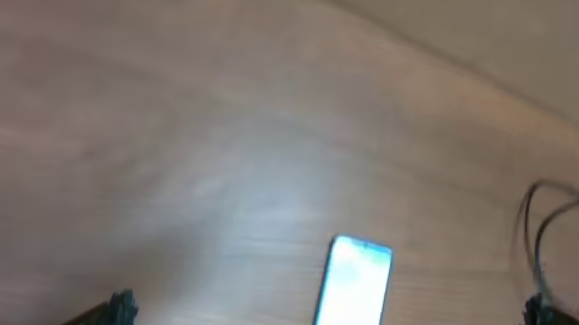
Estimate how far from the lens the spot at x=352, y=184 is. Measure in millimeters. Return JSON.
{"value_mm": 469}
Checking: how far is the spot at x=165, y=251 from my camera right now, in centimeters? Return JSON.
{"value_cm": 39.9}
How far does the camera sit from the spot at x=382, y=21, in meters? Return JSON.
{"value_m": 0.511}
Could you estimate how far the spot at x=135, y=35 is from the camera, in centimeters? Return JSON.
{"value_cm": 42.9}
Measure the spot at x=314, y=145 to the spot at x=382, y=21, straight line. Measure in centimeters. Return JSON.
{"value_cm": 18.8}
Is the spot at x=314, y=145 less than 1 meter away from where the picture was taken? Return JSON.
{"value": true}
